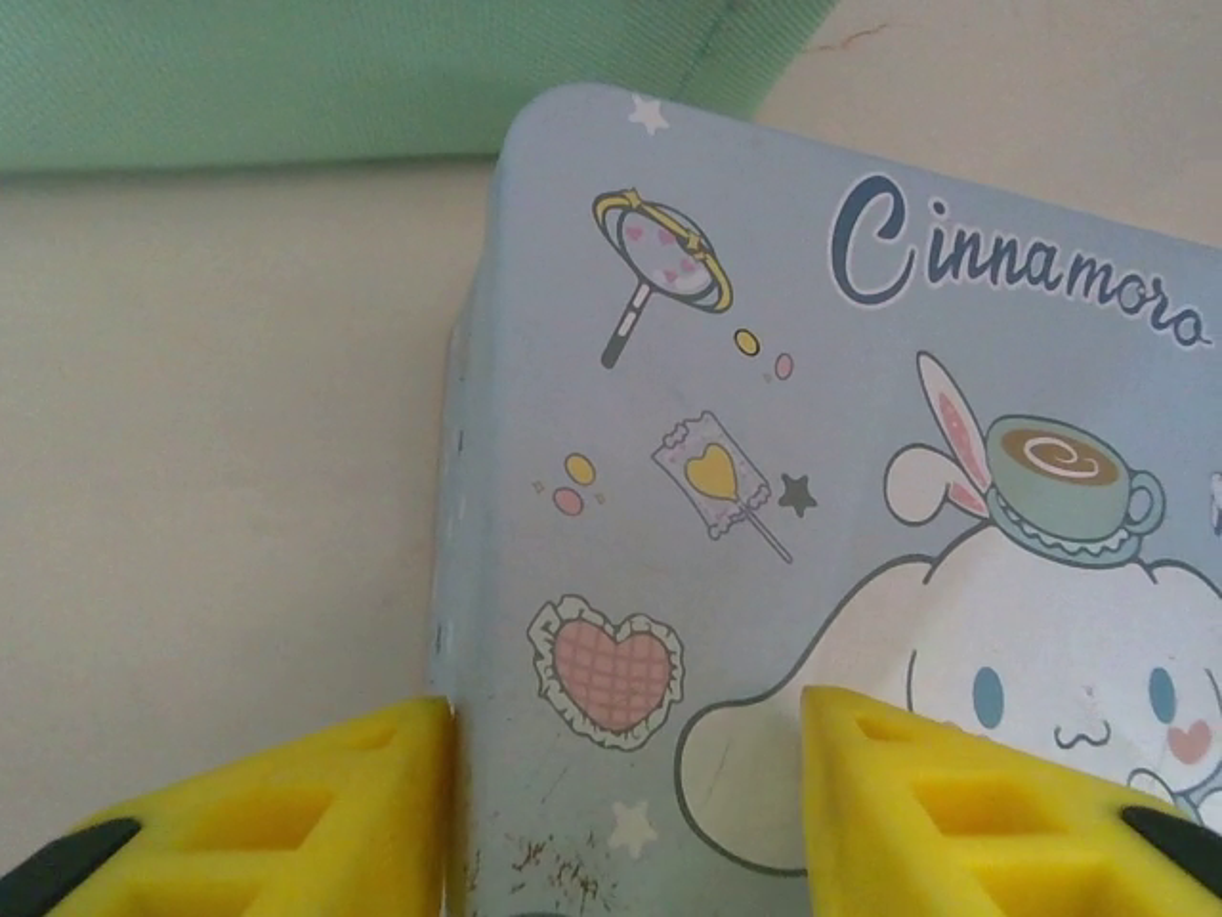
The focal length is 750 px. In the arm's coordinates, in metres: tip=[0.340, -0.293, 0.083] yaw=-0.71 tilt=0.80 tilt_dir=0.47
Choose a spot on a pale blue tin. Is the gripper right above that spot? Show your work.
Pale blue tin: pixel (804, 478)
Where the gripper would land: (626, 732)
Error right in the image ~ 0.023 m
Error up in the image ~ 0.033 m
Image right, in the arm's axes = (cos(yaw), sin(yaw)) = (cos(-0.71), sin(-0.71)) = (0.758, -0.652)
Image up, in the arm's axes = (-sin(yaw), cos(yaw)) = (0.652, 0.758)
Move = error right * image right + error up * image up = 0.023 * (0.758, -0.652) + 0.033 * (0.652, 0.758) = (0.039, 0.010) m
New position = tip + move = (0.340, -0.293) + (0.039, 0.010) = (0.379, -0.283) m
Length of the move = sqrt(0.039**2 + 0.010**2) = 0.040 m
Lined up (within 0.02 m)? 0.040 >= 0.02, so no
